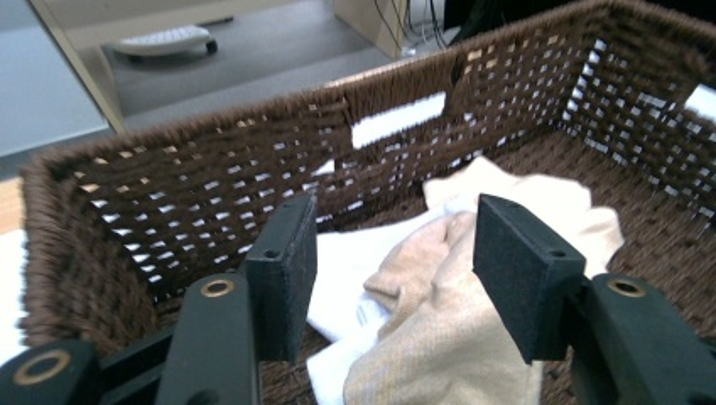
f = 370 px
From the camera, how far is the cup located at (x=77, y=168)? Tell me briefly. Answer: I can't find the cup in this picture.
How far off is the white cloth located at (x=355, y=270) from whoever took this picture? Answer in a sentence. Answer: From where the picture was taken, the white cloth located at (x=355, y=270) is about 22.8 cm away.
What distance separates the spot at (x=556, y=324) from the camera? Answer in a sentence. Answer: The camera is separated from the spot at (x=556, y=324) by 7.4 cm.
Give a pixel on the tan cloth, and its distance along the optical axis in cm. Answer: (x=439, y=329), 15.0 cm
